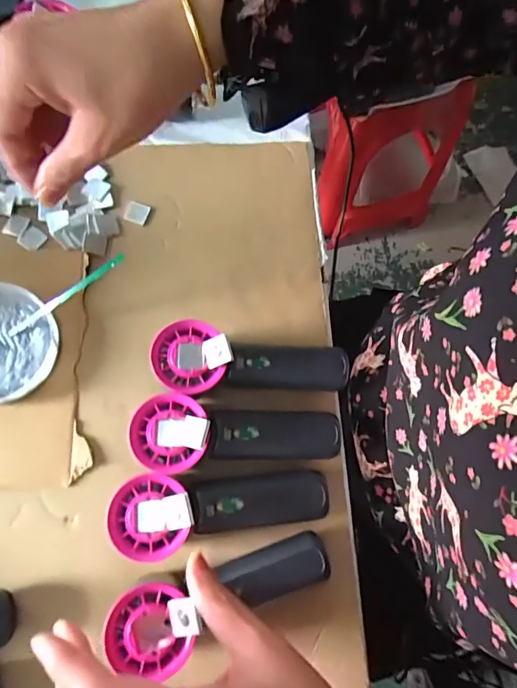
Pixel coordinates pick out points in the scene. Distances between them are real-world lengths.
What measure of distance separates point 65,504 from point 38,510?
0.021 meters

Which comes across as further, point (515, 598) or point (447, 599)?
point (447, 599)

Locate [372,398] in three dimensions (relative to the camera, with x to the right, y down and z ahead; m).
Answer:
(0.097, 0.046, 0.376)

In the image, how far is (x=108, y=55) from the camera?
0.225 m

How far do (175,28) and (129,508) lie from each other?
288 millimetres

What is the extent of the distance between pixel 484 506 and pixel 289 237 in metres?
0.305

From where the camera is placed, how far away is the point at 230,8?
0.220 meters

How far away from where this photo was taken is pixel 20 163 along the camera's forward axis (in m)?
0.275

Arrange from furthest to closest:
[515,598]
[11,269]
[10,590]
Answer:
1. [11,269]
2. [10,590]
3. [515,598]

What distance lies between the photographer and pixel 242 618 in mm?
246

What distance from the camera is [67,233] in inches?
15.89

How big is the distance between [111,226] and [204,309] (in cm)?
12.1

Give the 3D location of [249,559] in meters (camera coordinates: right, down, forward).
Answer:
(-0.007, 0.158, 0.325)

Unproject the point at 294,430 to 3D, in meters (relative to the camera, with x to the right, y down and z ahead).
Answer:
(0.028, 0.067, 0.348)

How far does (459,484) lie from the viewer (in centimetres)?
21.1

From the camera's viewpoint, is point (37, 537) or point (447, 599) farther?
point (37, 537)

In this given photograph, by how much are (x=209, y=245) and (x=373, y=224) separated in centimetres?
86.2

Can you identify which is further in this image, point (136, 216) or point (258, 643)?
point (136, 216)

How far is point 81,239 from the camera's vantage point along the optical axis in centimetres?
40.5

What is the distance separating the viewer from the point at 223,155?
1.455 feet

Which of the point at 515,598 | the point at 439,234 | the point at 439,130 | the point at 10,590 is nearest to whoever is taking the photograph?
the point at 515,598

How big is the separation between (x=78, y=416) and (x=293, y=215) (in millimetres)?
271

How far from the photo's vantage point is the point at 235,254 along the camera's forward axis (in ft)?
1.384
